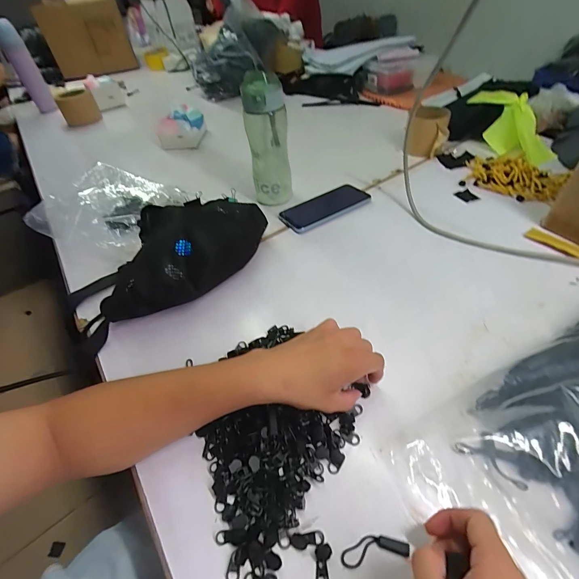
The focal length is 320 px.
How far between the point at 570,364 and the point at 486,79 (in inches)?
37.90

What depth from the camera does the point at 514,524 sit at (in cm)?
27.0

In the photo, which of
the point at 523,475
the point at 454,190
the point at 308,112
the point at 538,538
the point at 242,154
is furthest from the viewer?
the point at 308,112

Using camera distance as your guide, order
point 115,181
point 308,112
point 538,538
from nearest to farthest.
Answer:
point 538,538
point 115,181
point 308,112

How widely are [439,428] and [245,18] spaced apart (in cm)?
150.0

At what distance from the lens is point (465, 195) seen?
23.25 inches

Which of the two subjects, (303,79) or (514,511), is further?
(303,79)

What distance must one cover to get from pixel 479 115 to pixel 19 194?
1784 millimetres

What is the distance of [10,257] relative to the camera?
1491 millimetres

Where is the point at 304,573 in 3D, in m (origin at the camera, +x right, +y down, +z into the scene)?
(0.012, 0.225, 0.256)

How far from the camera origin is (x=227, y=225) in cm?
43.8

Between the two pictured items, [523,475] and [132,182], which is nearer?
[523,475]

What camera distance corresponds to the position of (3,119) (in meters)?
1.06

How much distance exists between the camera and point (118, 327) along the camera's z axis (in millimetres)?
417

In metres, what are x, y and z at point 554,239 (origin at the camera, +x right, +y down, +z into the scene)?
(0.406, -0.077, 0.494)

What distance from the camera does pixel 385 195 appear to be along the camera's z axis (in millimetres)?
606

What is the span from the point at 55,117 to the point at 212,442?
1.19 metres

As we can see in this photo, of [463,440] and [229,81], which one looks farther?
[229,81]

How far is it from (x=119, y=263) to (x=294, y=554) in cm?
45.8

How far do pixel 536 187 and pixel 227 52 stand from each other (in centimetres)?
85.2

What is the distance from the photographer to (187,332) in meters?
0.44

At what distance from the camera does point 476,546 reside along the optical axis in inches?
8.04

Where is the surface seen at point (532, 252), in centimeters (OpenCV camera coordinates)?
(36.7, -5.6, 48.6)
